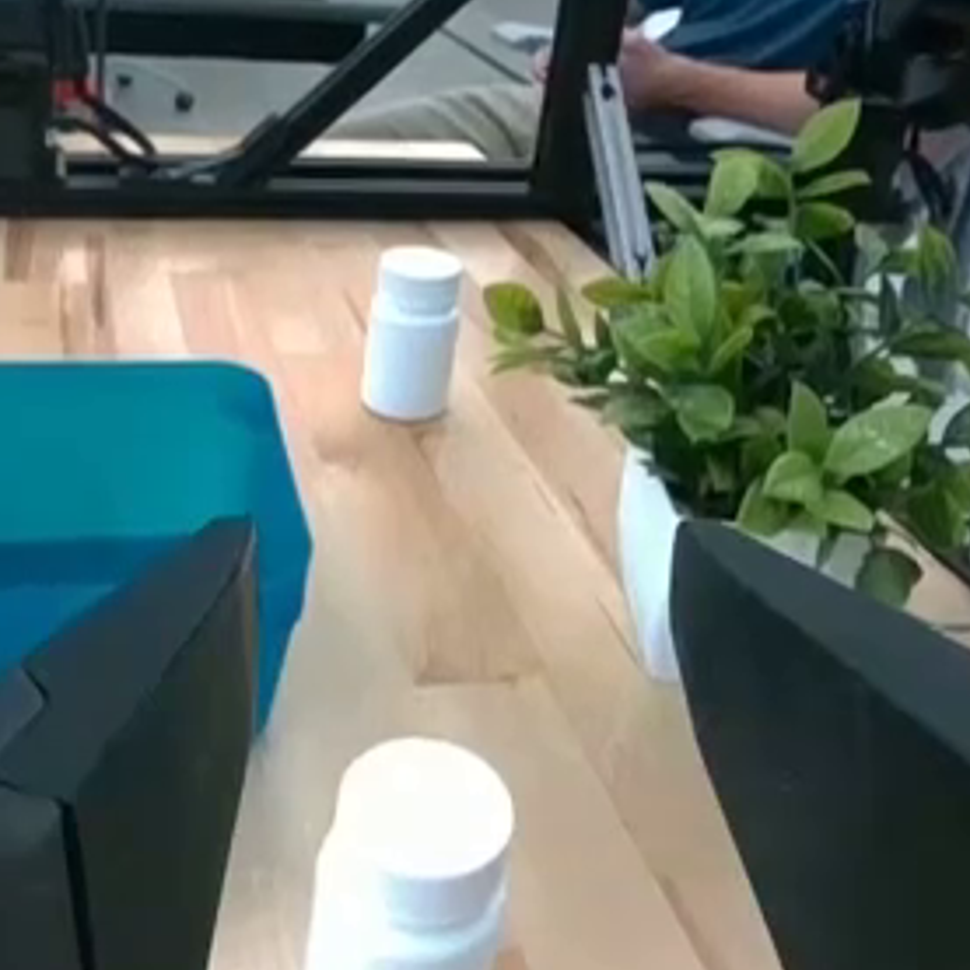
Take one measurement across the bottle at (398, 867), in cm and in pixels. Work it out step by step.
Real size ≈ 3.8 cm
Edge pixels: (318, 860), (507, 877)
Size in pixels = sqrt((507 - 318)^2 + (877 - 860)^2) = 190 px
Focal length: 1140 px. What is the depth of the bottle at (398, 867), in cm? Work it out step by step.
Distance from the camera = focal length * real size / size in pixels = 1140 * 3.8 / 190 = 22.8 cm
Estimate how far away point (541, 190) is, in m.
0.769
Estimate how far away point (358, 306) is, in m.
0.621
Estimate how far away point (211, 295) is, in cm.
61.1
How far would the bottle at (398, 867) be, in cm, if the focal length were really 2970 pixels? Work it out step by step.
Distance from the camera = focal length * real size / size in pixels = 2970 * 3.8 / 190 = 59.4 cm
